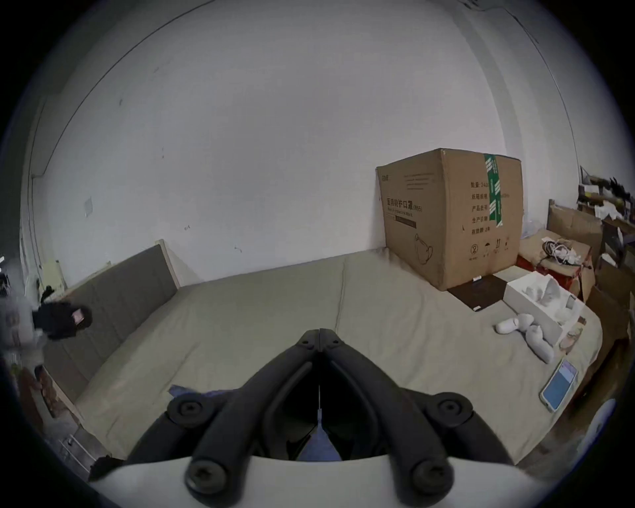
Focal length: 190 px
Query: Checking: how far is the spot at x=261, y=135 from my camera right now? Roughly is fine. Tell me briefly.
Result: Looking through the camera, the spot at x=261, y=135 is about 93 cm away.
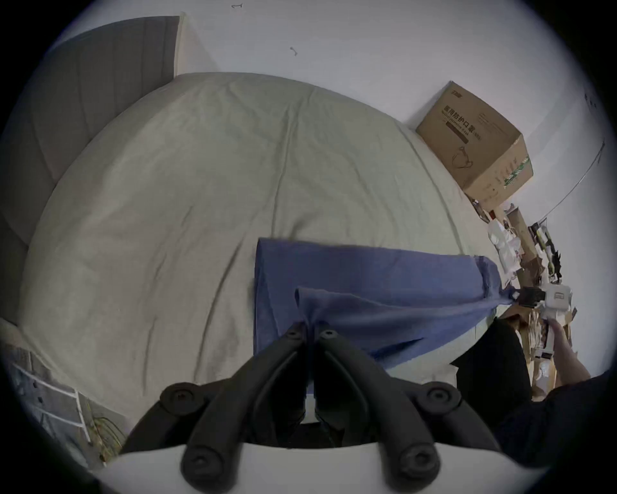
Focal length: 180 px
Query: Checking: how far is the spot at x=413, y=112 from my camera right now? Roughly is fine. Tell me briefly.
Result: Looking through the camera, the spot at x=413, y=112 is about 86 cm away.
